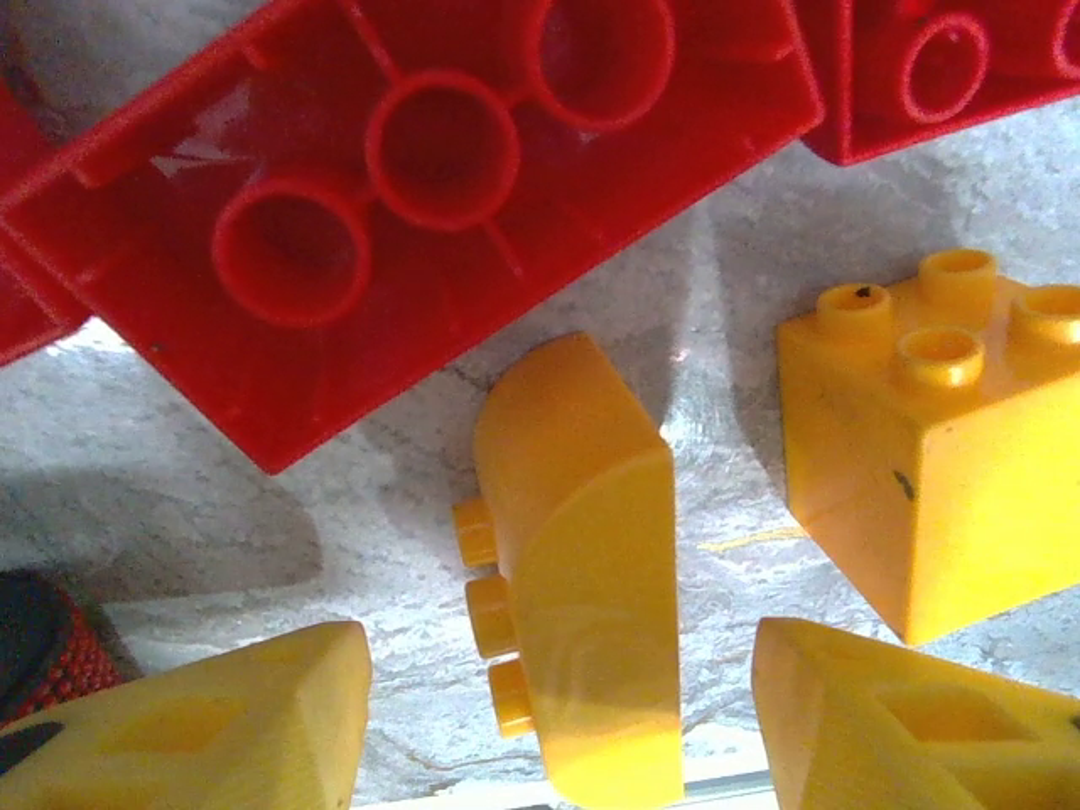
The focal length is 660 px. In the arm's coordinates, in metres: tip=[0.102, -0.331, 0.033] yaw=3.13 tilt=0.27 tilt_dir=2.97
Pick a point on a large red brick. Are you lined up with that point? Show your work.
Large red brick: at (422, 186)
Going straight down, the gripper lands at: (557, 655)
Offset right in the image ≈ -0.013 m
Offset up in the image ≈ 0.063 m
Image right, in the arm's axes = (cos(yaw), sin(yaw)) = (cos(3.13), sin(3.13)) = (-1.000, 0.012)
Image up, in the arm's axes = (-sin(yaw), cos(yaw)) = (-0.012, -1.000)
Move = offset right × image right + offset up × image up = -0.013 × (-1.000, 0.012) + 0.063 × (-0.012, -1.000) = (0.012, -0.063) m
New position = tip + move = (0.102, -0.331) + (0.012, -0.063) = (0.114, -0.394) m
Length of the move = √(0.012² + (-0.063)²) = 0.064 m
Lined up (within 0.02 m)? 0.064 ≥ 0.02, so no
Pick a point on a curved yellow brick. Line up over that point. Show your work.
Curved yellow brick: at (583, 574)
Going straight down, the gripper lands at: (557, 655)
Offset right in the image ≈ 0.000 m
Offset up in the image ≈ 0.025 m
Image right, in the arm's axes = (cos(yaw), sin(yaw)) = (cos(3.13), sin(3.13)) = (-1.000, 0.012)
Image up, in the arm's axes = (-sin(yaw), cos(yaw)) = (-0.012, -1.000)
Move = offset right × image right + offset up × image up = 0.000 × (-1.000, 0.012) + 0.025 × (-0.012, -1.000) = (0.000, -0.025) m
New position = tip + move = (0.102, -0.331) + (0.000, -0.025) = (0.102, -0.356) m
Length of the move = √(0.000² + (-0.025)²) = 0.025 m
Already lined up (within 0.02 m)? 0.025 ≥ 0.02, so no
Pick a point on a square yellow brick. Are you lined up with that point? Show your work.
Square yellow brick: at (928, 456)
Going straight down, the gripper lands at: (557, 655)
Offset right in the image ≈ 0.040 m
Offset up in the image ≈ 0.034 m
Image right, in the arm's axes = (cos(yaw), sin(yaw)) = (cos(3.13), sin(3.13)) = (-1.000, 0.012)
Image up, in the arm's axes = (-sin(yaw), cos(yaw)) = (-0.012, -1.000)
Move = offset right × image right + offset up × image up = 0.040 × (-1.000, 0.012) + 0.034 × (-0.012, -1.000) = (-0.040, -0.034) m
New position = tip + move = (0.102, -0.331) + (-0.040, -0.034) = (0.062, -0.365) m
Length of the move = √((-0.040)² + (-0.034)²) = 0.052 m
Lined up (within 0.02 m)? 0.052 ≥ 0.02, so no
